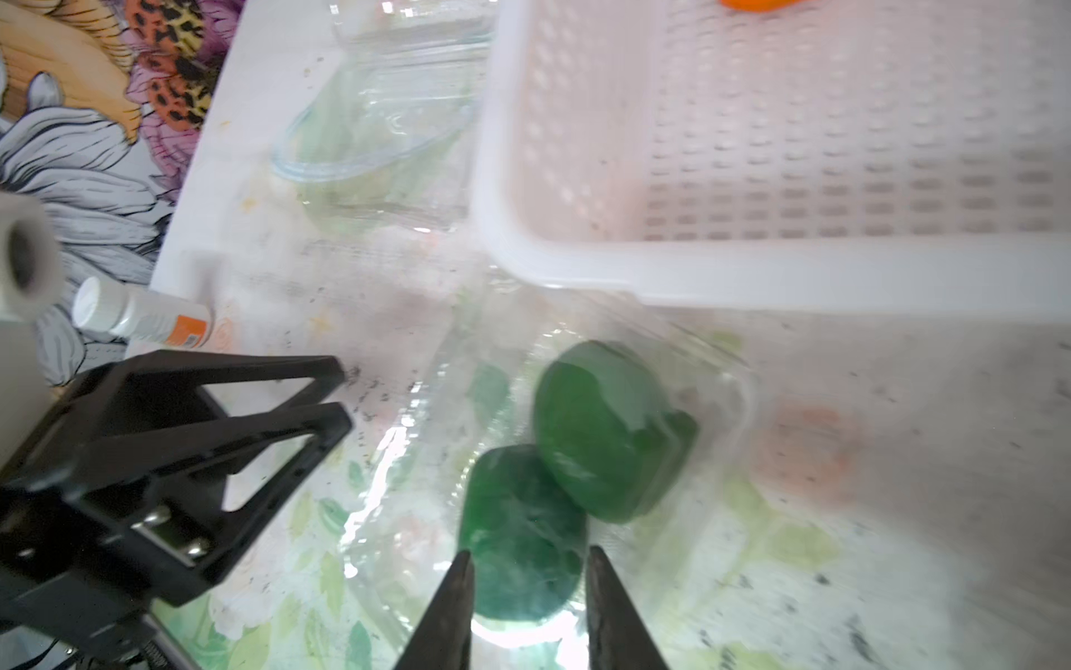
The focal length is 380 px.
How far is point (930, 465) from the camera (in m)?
0.152
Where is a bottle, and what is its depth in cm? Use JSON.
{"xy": [117, 308], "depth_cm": 30.6}
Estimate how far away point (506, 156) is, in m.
0.136
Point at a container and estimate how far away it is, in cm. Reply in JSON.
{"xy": [823, 154], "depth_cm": 18.3}
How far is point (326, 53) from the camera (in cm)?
37.2
